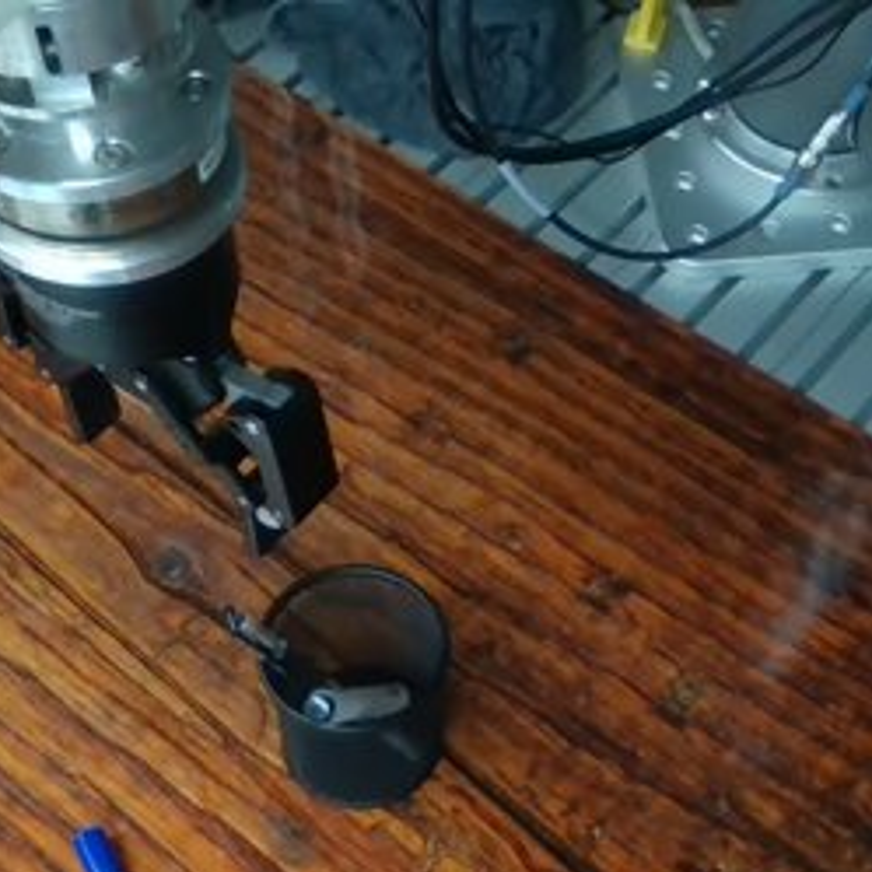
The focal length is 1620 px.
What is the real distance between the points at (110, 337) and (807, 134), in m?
0.595
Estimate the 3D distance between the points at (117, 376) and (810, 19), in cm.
52.0
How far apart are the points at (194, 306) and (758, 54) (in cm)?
55.5
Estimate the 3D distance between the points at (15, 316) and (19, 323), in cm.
0.5
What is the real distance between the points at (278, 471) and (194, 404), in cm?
3.9
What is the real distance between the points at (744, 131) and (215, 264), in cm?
57.7
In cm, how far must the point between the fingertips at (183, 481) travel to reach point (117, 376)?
7.1
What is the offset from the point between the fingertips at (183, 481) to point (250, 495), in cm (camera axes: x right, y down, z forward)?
3.6, 1.1, -6.3
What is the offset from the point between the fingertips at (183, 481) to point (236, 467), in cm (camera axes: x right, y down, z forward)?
3.1, 0.1, -6.7
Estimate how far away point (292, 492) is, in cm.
56.5
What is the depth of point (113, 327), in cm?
51.2
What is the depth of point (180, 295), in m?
0.512
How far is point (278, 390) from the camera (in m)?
0.538
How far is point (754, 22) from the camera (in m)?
0.942
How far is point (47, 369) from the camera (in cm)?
61.6
